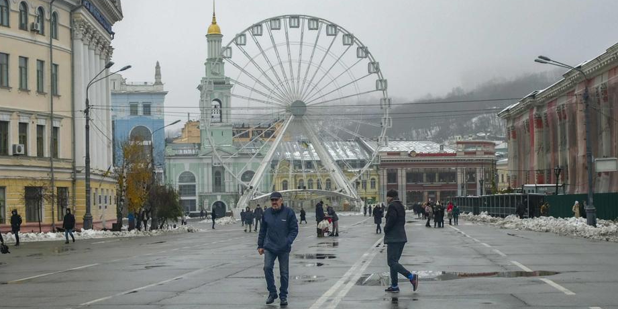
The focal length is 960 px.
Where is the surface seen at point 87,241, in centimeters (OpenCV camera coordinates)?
(-1107, 434, 4771)

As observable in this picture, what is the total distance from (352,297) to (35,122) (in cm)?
4535

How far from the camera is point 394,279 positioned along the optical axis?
16.1 metres

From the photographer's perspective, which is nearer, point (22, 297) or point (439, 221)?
point (22, 297)

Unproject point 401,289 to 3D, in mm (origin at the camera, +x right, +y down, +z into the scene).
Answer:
(1606, 2335, 16662)

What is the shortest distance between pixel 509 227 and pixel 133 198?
2457 centimetres

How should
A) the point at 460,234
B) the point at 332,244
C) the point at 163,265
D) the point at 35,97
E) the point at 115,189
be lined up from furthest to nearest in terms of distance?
1. the point at 115,189
2. the point at 35,97
3. the point at 460,234
4. the point at 332,244
5. the point at 163,265

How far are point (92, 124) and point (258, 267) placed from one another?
44.1 meters

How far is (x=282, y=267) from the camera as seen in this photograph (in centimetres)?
1439

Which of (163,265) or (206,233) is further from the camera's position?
(206,233)

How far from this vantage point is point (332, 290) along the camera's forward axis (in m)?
16.6

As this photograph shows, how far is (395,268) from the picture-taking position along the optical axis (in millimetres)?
16075

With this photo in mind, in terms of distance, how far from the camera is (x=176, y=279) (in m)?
20.2

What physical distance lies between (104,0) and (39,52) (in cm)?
1119

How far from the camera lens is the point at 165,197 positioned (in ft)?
229

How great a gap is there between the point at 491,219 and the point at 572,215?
757 cm

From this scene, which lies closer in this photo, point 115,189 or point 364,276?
point 364,276

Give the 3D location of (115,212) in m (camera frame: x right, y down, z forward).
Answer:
(-14.96, 4.48, 73.70)

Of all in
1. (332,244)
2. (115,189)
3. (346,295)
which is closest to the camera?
(346,295)

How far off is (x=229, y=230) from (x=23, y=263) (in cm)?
4496

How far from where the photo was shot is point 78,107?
2424 inches

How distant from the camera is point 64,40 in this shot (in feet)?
199

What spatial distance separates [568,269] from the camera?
68.8 ft
